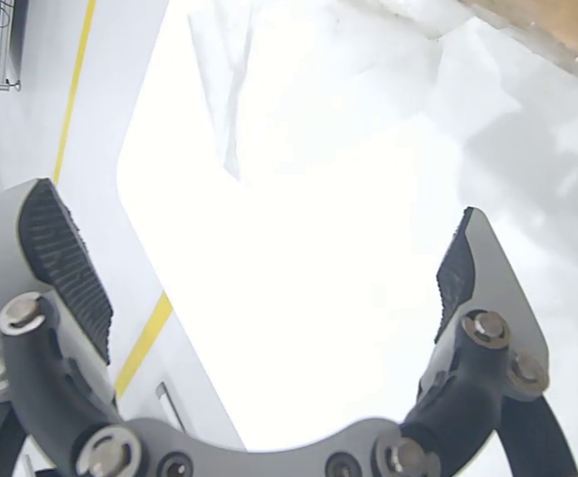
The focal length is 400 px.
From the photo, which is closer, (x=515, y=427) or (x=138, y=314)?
(x=515, y=427)

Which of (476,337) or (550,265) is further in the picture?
(550,265)

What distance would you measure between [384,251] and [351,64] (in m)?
0.14

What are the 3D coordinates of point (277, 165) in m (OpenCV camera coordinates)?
(-0.010, -0.064, 0.343)

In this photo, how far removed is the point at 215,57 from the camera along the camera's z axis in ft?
1.23

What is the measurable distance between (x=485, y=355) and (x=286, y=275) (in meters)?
0.28

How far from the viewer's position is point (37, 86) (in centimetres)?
252.0

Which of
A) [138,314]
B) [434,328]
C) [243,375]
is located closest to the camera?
[434,328]

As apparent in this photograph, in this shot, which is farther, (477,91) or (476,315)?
(477,91)

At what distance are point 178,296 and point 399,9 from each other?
0.40 metres

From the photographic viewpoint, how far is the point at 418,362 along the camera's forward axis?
0.28 metres

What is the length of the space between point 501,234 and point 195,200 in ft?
1.01

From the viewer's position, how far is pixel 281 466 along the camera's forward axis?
62 mm

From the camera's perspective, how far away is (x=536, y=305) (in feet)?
0.75

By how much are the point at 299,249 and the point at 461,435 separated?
27.1cm

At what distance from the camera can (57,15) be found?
2121 mm

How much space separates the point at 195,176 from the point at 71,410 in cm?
38.2

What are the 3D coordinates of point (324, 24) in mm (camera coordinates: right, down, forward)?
(27, -159, 281)

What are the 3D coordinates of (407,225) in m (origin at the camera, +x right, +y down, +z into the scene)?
(0.079, -0.009, 0.270)

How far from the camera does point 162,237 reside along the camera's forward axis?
50.7 cm

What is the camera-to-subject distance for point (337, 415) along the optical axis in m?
0.35

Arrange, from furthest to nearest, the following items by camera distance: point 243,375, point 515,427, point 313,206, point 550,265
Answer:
1. point 243,375
2. point 313,206
3. point 550,265
4. point 515,427

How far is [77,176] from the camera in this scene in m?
2.23
